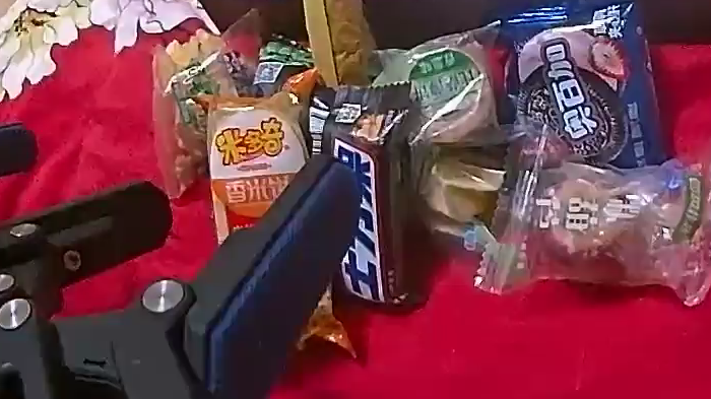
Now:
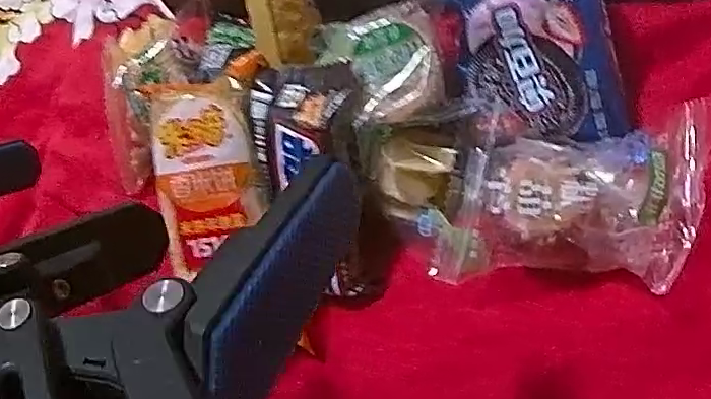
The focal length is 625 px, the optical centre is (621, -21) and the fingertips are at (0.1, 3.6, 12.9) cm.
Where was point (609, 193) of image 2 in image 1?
[649, 212]
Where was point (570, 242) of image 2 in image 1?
[610, 257]
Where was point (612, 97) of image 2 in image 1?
[651, 128]
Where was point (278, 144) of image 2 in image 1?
[335, 157]
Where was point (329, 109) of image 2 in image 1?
[386, 127]
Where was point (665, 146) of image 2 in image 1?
[699, 173]
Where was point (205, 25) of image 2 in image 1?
[257, 43]
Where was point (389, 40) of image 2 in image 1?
[445, 66]
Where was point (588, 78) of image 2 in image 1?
[630, 110]
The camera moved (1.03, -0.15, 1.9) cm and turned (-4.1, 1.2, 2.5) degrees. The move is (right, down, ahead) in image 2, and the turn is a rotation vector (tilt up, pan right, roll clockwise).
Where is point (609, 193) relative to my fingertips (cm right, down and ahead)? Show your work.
Match in image 1: (649, 212)
Lens distortion: too large to triangulate
Depth by eye ≈ 16.1 cm
Right of the camera ≈ -0.3 cm
Down from the camera ≈ 5.7 cm
From the fingertips = (right, down, depth) - fingertips = (-0.3, 5.7, 16.1) - (0.1, 3.6, 12.9) = (-0.4, 2.1, 3.2) cm
Between the fingers? no
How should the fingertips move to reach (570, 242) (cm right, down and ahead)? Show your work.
Match in image 1: (610, 257)
Lens distortion: too large to triangulate
Depth by eye ≈ 15.7 cm
Right of the camera ≈ -1.4 cm
Down from the camera ≈ 7.0 cm
From the fingertips = (right, down, depth) - fingertips = (-1.4, 7.0, 15.7) - (0.1, 3.6, 12.9) = (-1.5, 3.4, 2.8) cm
Between the fingers? no
